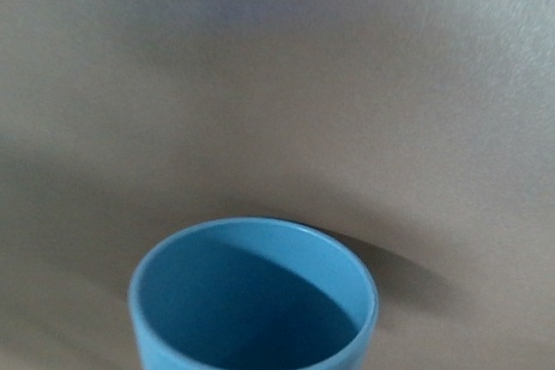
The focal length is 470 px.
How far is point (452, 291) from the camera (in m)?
0.183
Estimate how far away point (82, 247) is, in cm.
20.3
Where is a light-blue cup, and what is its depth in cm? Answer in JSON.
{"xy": [254, 309], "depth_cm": 19.4}
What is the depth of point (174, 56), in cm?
16.0
